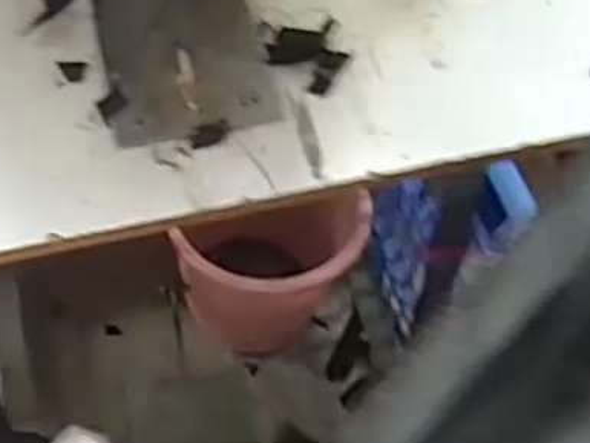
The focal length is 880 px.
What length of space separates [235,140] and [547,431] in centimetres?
21.1

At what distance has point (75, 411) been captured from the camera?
43.82 inches

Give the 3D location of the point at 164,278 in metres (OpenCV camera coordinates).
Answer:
(-0.167, 0.072, 1.129)

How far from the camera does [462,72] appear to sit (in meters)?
0.51

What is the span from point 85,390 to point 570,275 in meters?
0.86

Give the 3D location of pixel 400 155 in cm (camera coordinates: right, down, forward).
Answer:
(5.5, -3.6, 48.3)

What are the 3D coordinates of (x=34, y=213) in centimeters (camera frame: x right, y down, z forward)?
(-13.8, -0.3, 45.8)

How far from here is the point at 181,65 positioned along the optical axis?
1.635 ft

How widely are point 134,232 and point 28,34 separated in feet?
0.50

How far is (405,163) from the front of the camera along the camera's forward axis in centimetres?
48.2

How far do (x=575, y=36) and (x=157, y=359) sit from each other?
0.76 metres

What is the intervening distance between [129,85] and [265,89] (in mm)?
77

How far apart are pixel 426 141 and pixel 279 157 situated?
0.260ft

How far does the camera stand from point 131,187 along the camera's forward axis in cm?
46.4

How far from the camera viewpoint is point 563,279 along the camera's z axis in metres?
0.37

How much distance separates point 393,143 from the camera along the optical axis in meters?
0.49

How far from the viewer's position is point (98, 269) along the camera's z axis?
1.11 meters

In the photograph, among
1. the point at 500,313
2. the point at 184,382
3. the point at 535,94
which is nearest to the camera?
the point at 500,313

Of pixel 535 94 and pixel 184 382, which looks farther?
pixel 184 382

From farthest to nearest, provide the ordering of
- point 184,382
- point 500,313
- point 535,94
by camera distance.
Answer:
point 184,382, point 535,94, point 500,313

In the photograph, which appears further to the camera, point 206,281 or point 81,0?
point 206,281

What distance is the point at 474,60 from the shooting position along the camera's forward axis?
51.2 cm
